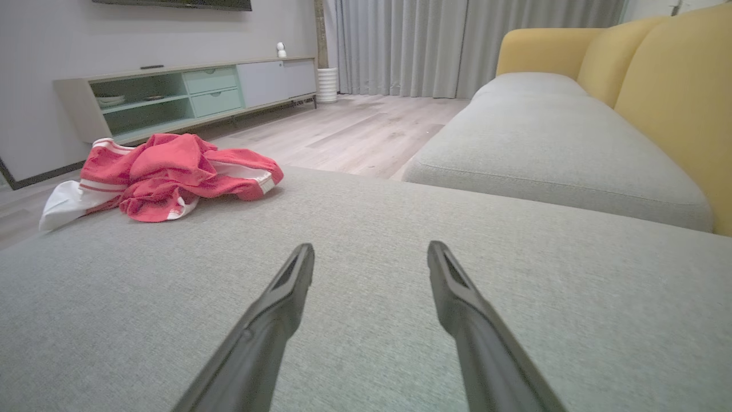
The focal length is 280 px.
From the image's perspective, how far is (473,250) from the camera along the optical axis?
25.9 cm

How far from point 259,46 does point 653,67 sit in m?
2.952

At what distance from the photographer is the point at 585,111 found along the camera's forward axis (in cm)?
88.1

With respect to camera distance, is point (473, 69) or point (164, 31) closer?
point (164, 31)

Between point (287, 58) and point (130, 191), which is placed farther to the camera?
point (287, 58)

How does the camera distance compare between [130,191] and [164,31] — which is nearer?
[130,191]

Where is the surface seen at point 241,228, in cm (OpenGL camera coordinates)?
(-13.9, 0.1, -31.5)

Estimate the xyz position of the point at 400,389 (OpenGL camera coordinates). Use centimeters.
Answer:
(2.0, -9.3, -16.2)

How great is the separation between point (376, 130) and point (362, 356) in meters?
2.194

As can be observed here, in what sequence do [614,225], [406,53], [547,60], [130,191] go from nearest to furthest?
[614,225]
[130,191]
[547,60]
[406,53]

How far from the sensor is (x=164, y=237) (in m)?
0.310

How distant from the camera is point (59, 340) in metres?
0.211

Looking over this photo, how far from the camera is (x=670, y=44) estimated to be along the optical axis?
2.616 ft

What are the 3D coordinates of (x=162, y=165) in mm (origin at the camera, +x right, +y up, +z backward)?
(-262, 82, -357)

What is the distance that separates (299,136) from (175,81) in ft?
2.863

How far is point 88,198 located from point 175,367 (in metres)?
0.337

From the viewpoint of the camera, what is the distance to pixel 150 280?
25.4 centimetres

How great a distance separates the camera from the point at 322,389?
16.6 cm

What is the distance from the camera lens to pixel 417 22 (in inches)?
124.76

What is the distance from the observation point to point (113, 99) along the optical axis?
159.5cm

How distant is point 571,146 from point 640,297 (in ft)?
1.596

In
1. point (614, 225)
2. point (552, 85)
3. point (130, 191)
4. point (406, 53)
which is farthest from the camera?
point (406, 53)

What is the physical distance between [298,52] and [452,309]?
12.189 ft
